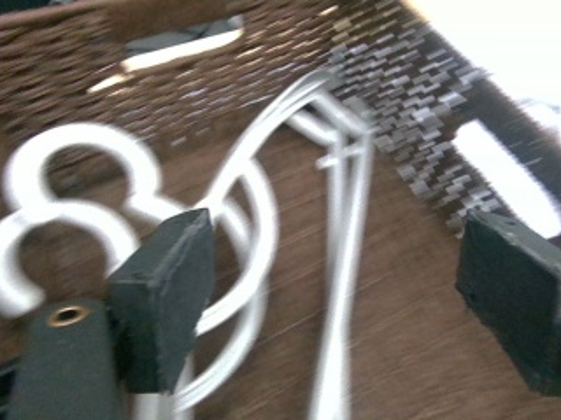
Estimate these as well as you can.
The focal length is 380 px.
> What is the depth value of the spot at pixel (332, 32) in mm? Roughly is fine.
around 303 mm
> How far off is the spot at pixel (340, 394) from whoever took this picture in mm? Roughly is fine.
around 217 mm
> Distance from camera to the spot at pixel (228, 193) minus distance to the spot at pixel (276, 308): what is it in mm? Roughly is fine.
around 40 mm
